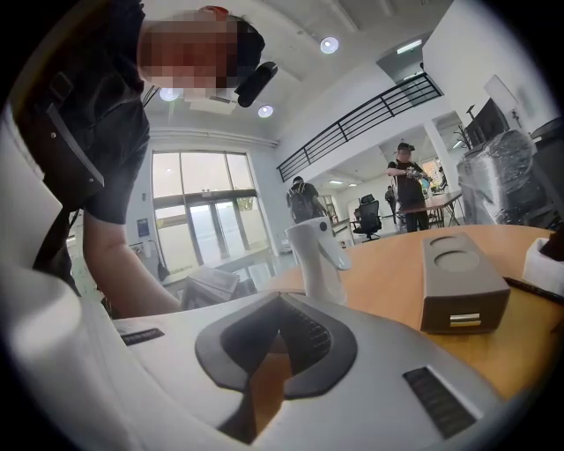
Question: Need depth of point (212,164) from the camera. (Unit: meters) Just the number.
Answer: 5.24

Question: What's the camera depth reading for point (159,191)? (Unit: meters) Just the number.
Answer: 3.69

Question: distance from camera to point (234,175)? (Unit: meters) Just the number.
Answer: 5.86

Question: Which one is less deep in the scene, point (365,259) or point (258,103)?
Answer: point (365,259)

